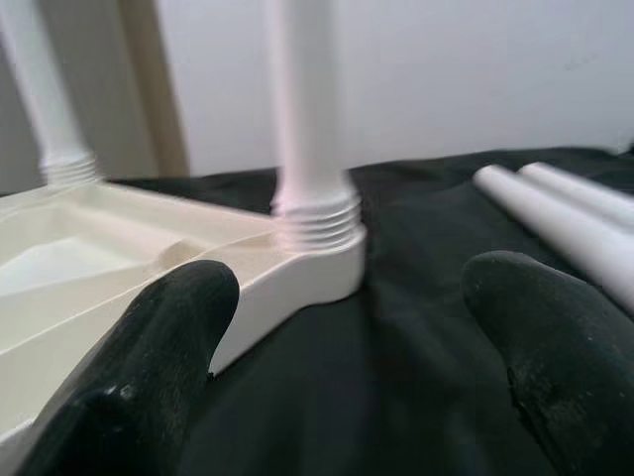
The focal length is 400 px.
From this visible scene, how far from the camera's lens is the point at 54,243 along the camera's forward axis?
378 millimetres

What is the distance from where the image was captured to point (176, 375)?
68mm

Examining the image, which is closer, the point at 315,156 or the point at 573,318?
the point at 573,318

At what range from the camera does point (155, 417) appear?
0.06 metres

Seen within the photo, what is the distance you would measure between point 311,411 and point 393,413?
3.6 cm

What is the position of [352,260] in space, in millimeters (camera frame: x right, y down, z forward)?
(21, 16, 235)

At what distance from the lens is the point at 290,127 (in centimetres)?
20.7

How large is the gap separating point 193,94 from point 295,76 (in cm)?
37.4

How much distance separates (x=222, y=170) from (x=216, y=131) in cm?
5.1

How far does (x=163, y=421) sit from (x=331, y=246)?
0.540ft

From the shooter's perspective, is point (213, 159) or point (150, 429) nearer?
point (150, 429)

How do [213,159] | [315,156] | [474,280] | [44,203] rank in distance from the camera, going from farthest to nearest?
[213,159] > [44,203] > [315,156] > [474,280]

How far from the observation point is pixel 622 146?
484mm

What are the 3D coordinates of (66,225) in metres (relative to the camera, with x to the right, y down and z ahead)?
(-0.241, -0.008, 0.384)

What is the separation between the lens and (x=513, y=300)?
0.08 m

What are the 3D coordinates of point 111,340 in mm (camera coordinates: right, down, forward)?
(-34, 18, 67)

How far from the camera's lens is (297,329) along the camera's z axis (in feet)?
0.76

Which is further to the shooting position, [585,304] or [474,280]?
[474,280]

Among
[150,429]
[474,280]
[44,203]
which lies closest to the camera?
[150,429]

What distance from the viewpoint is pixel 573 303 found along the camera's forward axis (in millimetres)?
71

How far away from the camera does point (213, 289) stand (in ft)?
0.29

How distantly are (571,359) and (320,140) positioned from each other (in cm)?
16.4

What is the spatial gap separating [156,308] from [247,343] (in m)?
0.15
